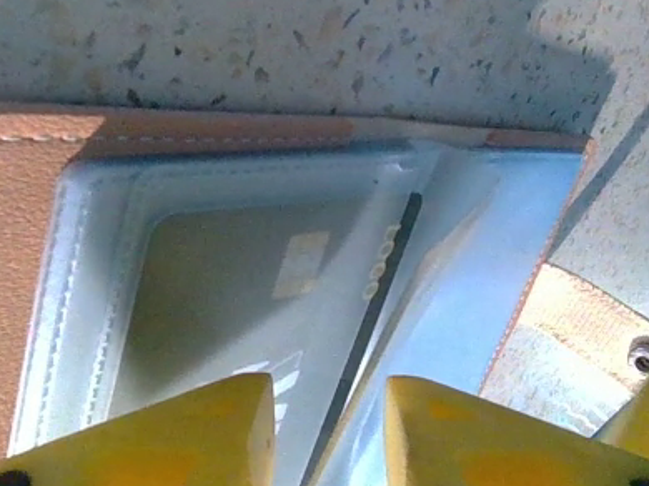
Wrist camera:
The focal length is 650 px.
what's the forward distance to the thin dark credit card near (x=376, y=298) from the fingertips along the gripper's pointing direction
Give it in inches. Approx. 1.2in
